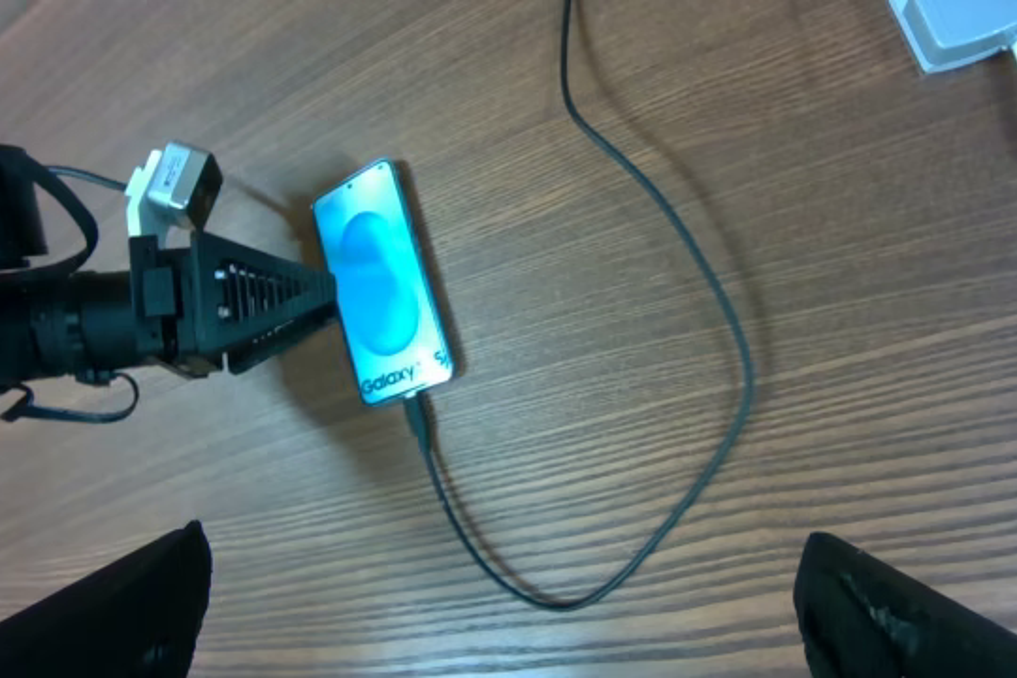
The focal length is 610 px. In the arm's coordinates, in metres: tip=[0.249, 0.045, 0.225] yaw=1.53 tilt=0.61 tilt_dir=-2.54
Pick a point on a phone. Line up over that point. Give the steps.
Phone: at (364, 219)
Going straight down, the gripper lands at: (684, 426)
Offset right in the image ≈ -0.194 m
Offset up in the image ≈ 0.124 m
Image right, in the arm's axes = (cos(yaw), sin(yaw)) = (cos(1.53), sin(1.53)) = (0.041, 0.999)
Image up, in the arm's axes = (-sin(yaw), cos(yaw)) = (-0.999, 0.041)
Move = offset right · image right + offset up · image up = -0.194 · (0.041, 0.999) + 0.124 · (-0.999, 0.041) = (-0.132, -0.189) m
New position = tip + move = (0.249, 0.045) + (-0.132, -0.189) = (0.117, -0.144) m
Distance to move = √((-0.132)² + (-0.189)²) = 0.231 m
Lined up to begin with (within 0.02 m)? 0.231 ≥ 0.02, so no
